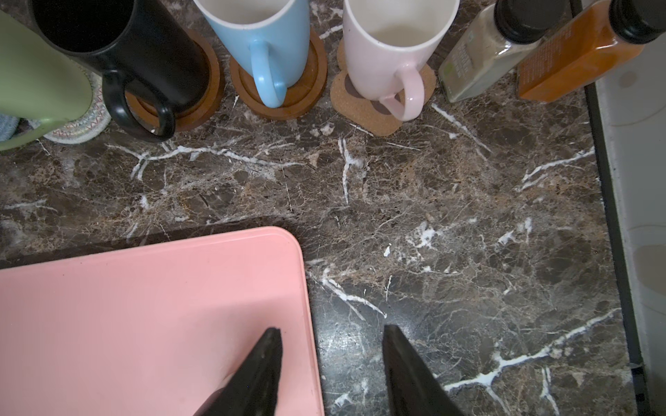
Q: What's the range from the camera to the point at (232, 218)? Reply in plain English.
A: 0.265 m, roughly.
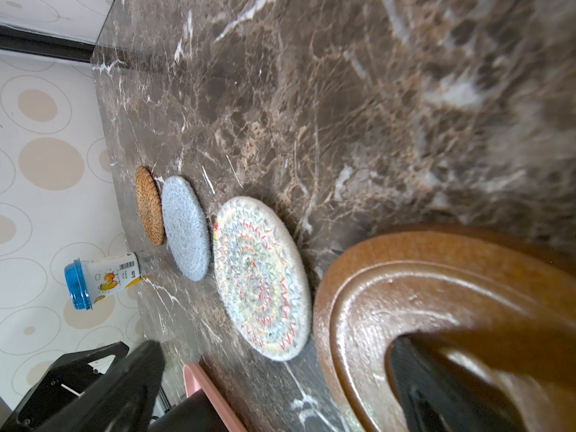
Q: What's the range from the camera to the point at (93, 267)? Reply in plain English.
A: 0.442 m, roughly.
